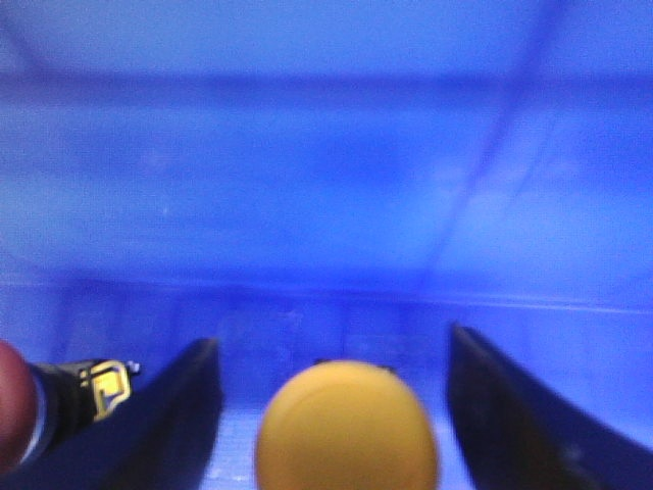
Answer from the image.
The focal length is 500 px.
- left/right distance from the fingertips to the red blob
[inches] Reply in plain English.
- That's 2.8in left.
- Give the fingertip-relative position of the yellow button, gripper frame. [inches] Reply in plain English.
- Move 0.1in right, 0.1in down and 0.7in back.
- Where along the depth axis is the red blob, counting from the camera in inches? Reply in plain English.
- Its depth is about 4.5in.
